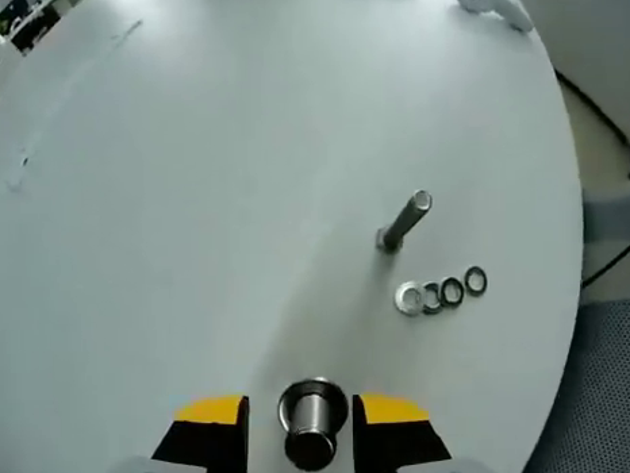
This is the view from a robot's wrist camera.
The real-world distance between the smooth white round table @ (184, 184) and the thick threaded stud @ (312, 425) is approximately 17 cm.
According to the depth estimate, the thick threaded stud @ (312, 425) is 9 cm from the camera.
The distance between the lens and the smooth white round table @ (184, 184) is 19 cm.
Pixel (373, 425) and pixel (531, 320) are 16 cm apart.
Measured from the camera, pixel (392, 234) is 15 cm away.
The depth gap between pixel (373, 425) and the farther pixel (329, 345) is 8 cm.
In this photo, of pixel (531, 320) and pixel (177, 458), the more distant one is pixel (531, 320).
